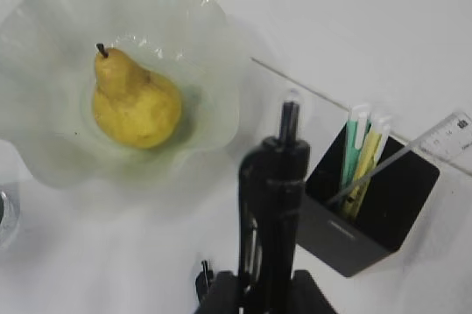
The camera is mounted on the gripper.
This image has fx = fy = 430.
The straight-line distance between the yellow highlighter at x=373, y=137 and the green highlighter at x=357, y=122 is 16 mm.
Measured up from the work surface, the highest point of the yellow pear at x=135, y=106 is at 88 mm.
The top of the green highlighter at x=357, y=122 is 117 mm above the work surface.
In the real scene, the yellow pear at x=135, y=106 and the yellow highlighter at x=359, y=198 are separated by 192 mm, point to point.
